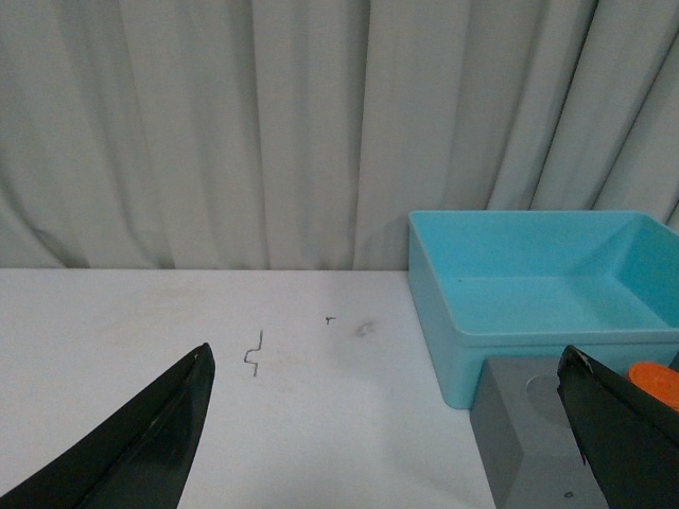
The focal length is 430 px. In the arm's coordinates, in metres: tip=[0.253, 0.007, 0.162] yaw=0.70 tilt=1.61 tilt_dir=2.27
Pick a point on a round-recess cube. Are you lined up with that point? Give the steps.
Round-recess cube: at (530, 439)
Where the gripper would land if lowered vertically: below the picture
Gap right in the picture ~ 0.127 m
Gap up in the picture ~ 0.113 m
Picture right, in the arm's axes = (cos(yaw), sin(yaw)) = (cos(0.70), sin(0.70)) = (0.765, 0.644)
Picture up, in the arm's axes = (-sin(yaw), cos(yaw)) = (-0.644, 0.765)
Move = gap right * picture right + gap up * picture up = 0.127 * (0.765, 0.644) + 0.113 * (-0.644, 0.765) = (0.024, 0.168) m
Target = tip + move = (0.253, 0.007) + (0.024, 0.168) = (0.277, 0.175) m
Length of the move = sqrt(0.024**2 + 0.168**2) = 0.170 m
Lined up (within 0.02 m)? 0.170 >= 0.02, so no
